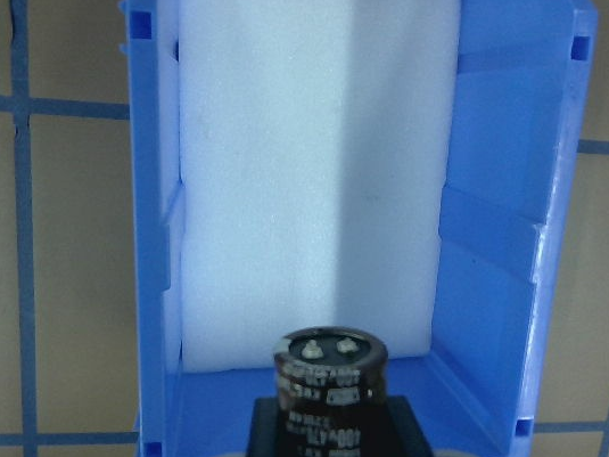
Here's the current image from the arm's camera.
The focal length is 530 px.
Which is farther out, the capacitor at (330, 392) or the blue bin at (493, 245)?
I think the blue bin.
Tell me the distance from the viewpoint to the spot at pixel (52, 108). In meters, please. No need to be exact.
I'd say 0.33 m.
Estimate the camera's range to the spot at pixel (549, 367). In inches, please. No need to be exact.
About 18 in from the camera.
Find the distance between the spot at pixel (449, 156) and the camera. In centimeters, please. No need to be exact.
That's 37 cm.
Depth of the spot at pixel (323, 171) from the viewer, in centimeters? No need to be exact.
The depth is 36 cm.
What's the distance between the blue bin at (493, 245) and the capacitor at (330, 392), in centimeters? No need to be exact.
Approximately 22 cm.
